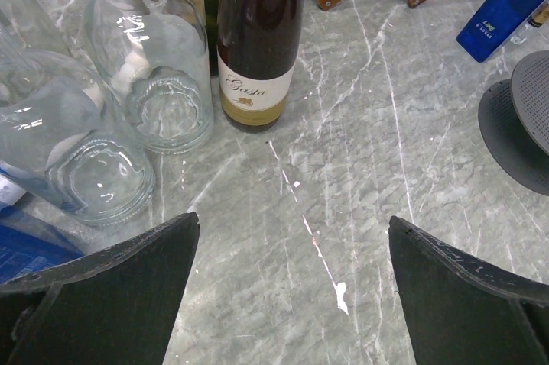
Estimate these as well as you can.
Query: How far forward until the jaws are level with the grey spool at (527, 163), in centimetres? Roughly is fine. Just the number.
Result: 24
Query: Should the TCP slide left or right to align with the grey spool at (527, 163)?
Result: right
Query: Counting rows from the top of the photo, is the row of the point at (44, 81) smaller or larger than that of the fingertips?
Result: smaller
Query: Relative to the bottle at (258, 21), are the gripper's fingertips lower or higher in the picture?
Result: lower
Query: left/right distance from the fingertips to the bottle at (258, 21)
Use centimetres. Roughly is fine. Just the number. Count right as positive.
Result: -3
